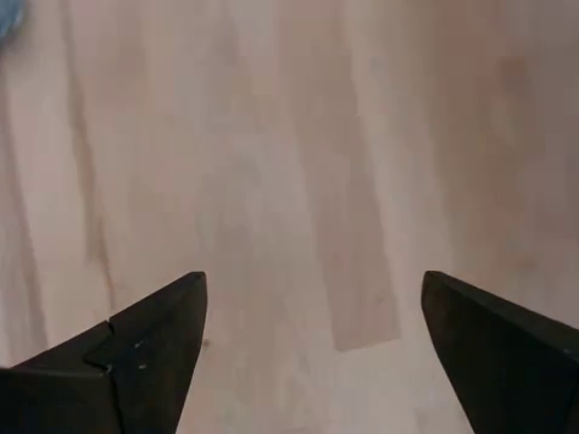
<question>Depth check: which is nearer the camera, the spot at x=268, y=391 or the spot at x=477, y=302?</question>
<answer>The spot at x=477, y=302</answer>
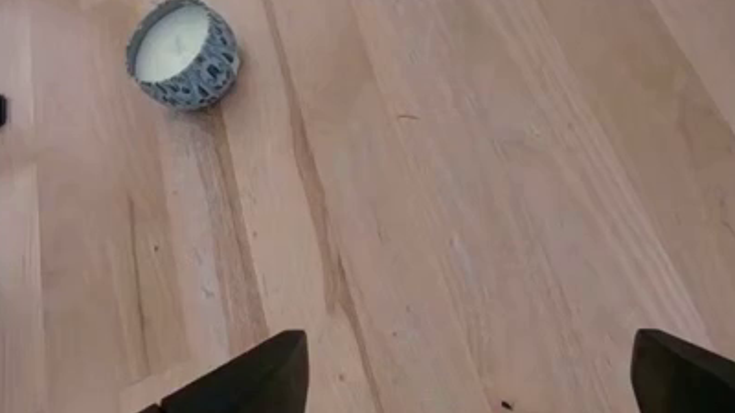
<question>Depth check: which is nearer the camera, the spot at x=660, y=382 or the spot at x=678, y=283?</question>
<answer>The spot at x=660, y=382</answer>
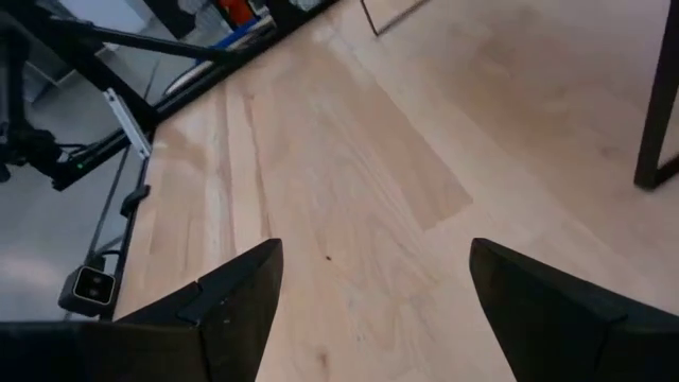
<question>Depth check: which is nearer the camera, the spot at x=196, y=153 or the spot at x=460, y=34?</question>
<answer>The spot at x=460, y=34</answer>
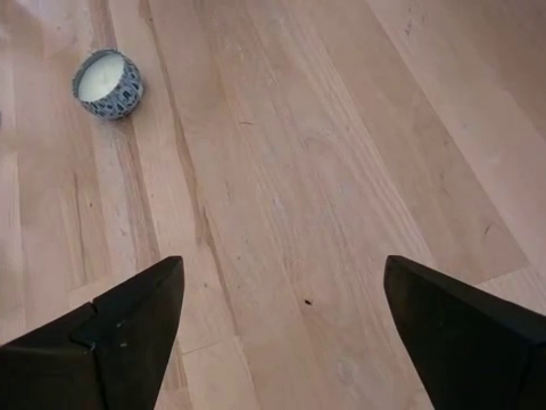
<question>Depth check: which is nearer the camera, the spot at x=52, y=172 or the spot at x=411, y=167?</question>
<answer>The spot at x=411, y=167</answer>
